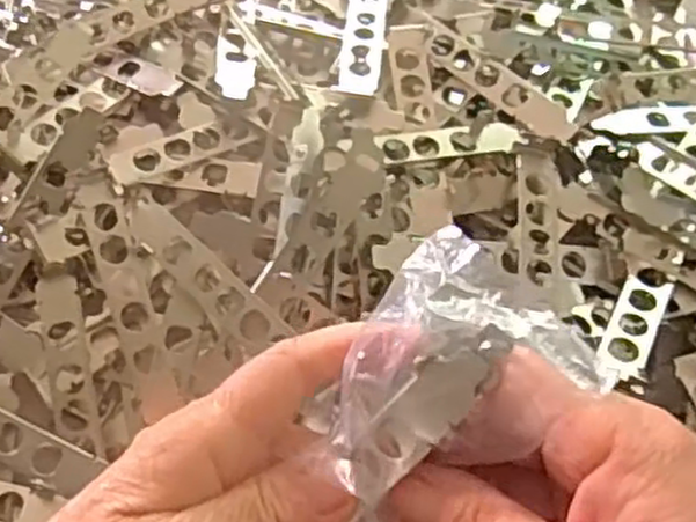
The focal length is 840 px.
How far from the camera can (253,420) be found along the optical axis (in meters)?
0.270

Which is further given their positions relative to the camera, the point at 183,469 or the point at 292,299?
the point at 292,299

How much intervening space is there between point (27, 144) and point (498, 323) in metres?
0.236

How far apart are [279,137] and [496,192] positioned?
0.110 metres

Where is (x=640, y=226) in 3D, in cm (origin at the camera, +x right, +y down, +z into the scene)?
(13.4, -1.8, 42.1)

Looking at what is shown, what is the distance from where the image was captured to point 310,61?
44.9 cm

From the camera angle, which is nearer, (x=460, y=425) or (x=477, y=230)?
(x=460, y=425)

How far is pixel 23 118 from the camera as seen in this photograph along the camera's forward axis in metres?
0.385

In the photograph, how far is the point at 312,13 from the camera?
18.10 inches

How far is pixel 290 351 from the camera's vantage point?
0.916 feet

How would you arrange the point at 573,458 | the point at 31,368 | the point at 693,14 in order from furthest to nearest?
the point at 693,14
the point at 31,368
the point at 573,458

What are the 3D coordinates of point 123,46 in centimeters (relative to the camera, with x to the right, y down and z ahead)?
(-11.6, -11.1, 42.0)

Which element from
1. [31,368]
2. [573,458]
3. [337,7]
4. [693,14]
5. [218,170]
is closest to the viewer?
[573,458]

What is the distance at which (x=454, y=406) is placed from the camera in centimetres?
26.6

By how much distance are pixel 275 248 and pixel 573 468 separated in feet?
0.535

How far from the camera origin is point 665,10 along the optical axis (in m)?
0.539

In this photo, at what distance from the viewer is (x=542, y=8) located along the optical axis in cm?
47.6

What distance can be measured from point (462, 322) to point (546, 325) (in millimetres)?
24

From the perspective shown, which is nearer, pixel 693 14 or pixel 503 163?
pixel 503 163

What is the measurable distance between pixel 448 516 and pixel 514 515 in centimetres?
2.0

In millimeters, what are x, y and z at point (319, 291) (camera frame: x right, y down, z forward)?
(-13, 13, 373)

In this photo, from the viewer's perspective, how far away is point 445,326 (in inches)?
10.51

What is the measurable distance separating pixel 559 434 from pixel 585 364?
0.071ft
